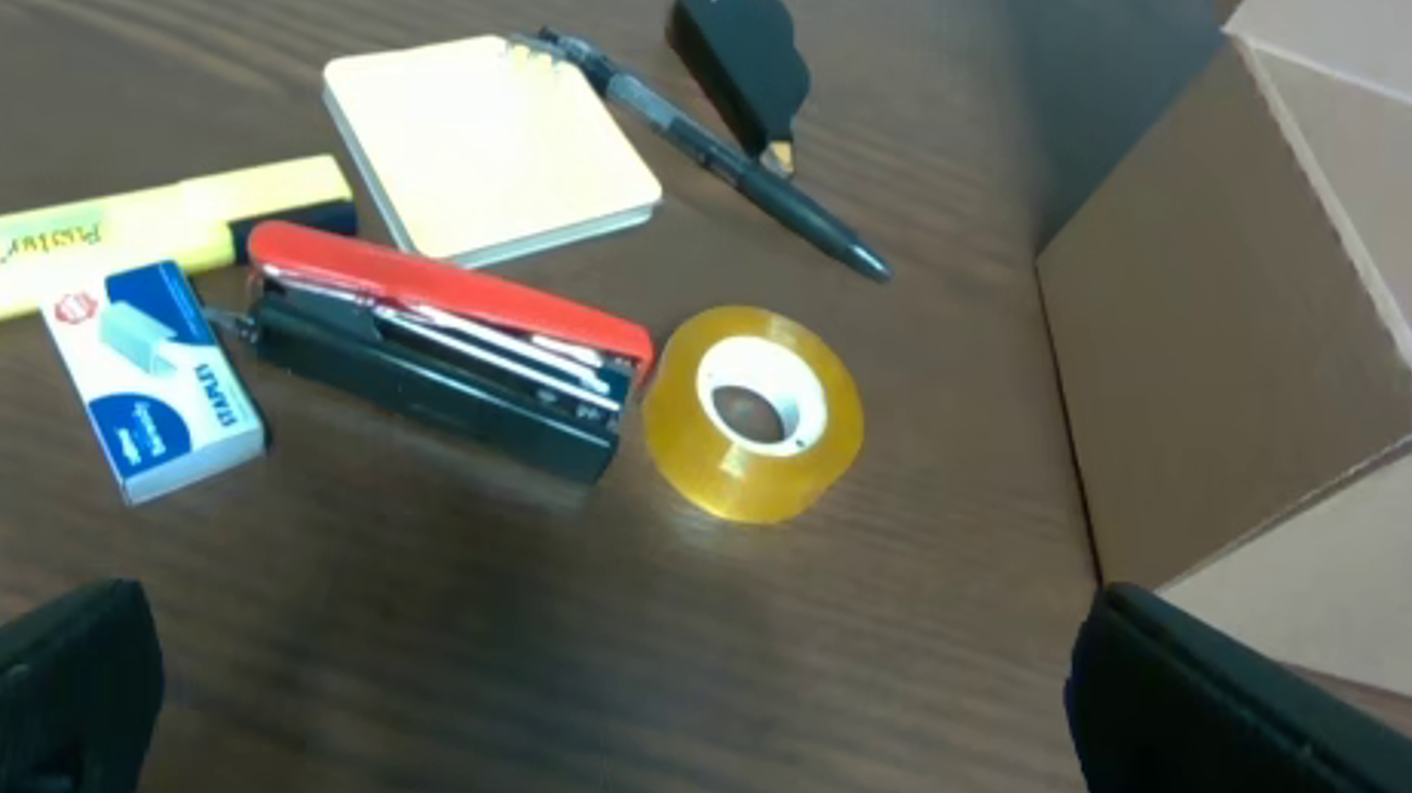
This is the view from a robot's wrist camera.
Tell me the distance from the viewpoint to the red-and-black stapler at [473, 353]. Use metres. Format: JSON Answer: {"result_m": 0.242}
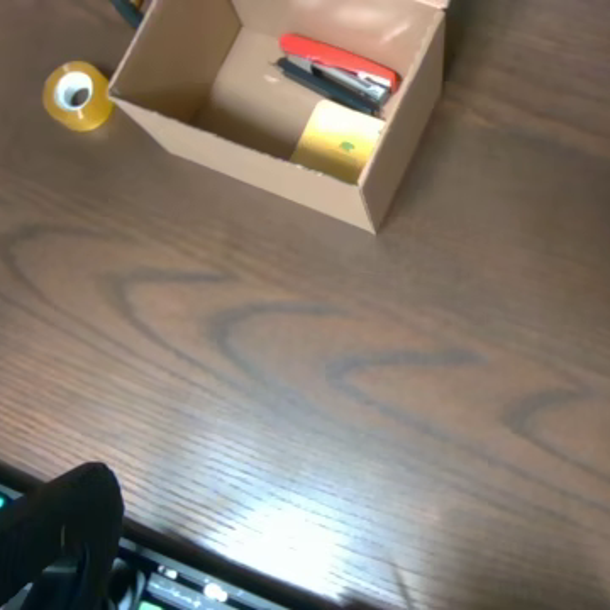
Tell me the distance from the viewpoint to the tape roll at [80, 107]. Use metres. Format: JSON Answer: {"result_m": 0.455}
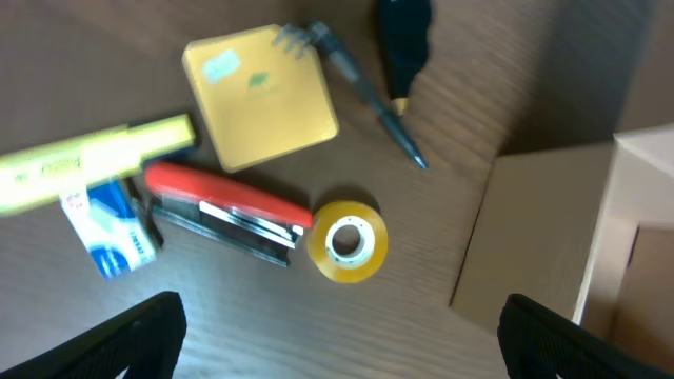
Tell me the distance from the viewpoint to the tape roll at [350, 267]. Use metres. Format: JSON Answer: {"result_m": 0.236}
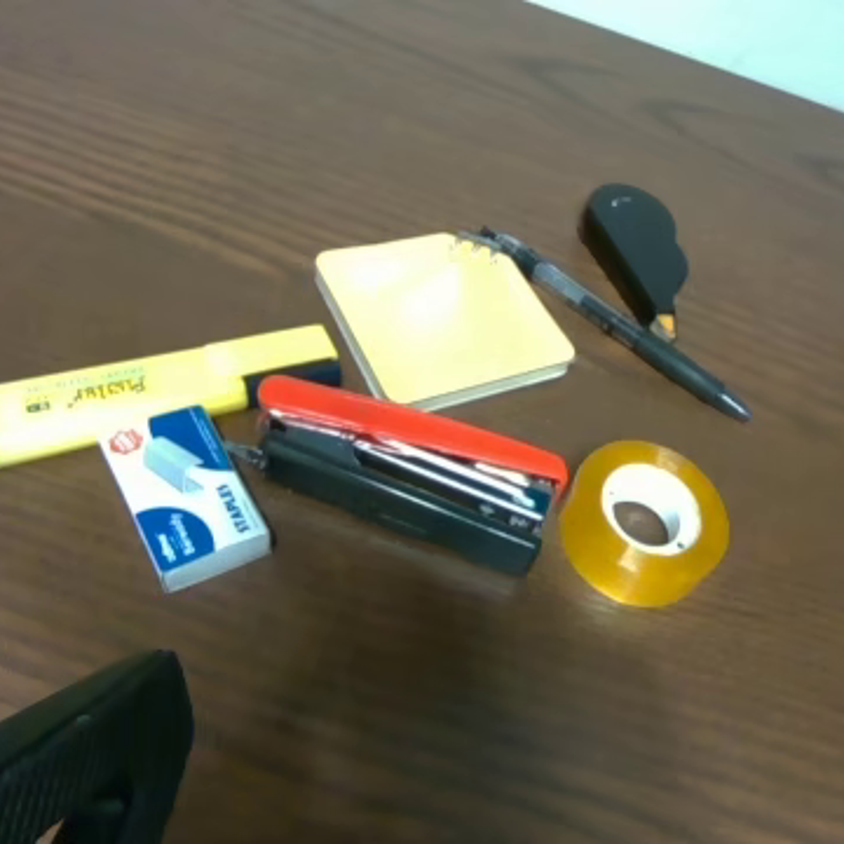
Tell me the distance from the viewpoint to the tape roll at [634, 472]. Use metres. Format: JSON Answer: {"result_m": 0.264}
